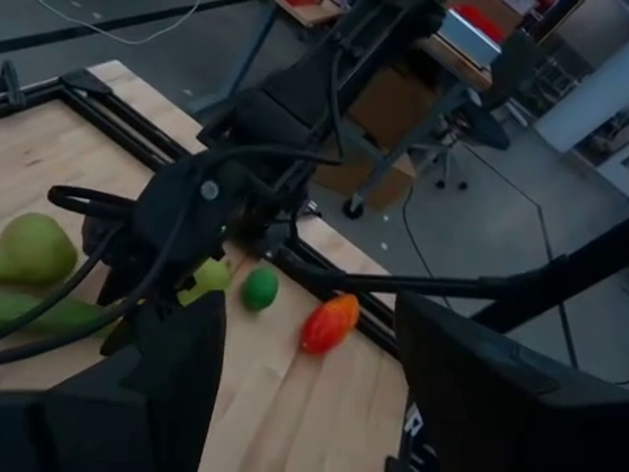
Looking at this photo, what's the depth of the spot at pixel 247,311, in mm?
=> 596 mm
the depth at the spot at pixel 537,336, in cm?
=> 286.8 cm
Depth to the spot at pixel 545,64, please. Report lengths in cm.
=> 532.7 cm
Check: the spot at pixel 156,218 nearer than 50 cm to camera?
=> yep
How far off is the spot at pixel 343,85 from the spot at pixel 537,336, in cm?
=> 297.5 cm
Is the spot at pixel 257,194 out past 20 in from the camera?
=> nope
